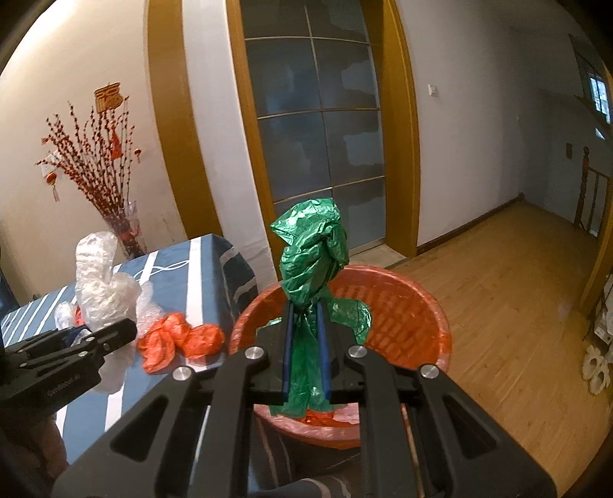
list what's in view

plastic bags, round tub, striped tablecloth, vase of branches, door, gripper

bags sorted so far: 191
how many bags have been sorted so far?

191 bags have been sorted so far.

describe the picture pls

A black gripper is in a home with a wooden floor, near a table with a striped cloth, some crumpled plastic bags and a round tub.

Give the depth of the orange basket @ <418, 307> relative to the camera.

30.5cm

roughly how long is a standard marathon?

A marathon is about 42.2 km long.

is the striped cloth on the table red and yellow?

no, blue and white

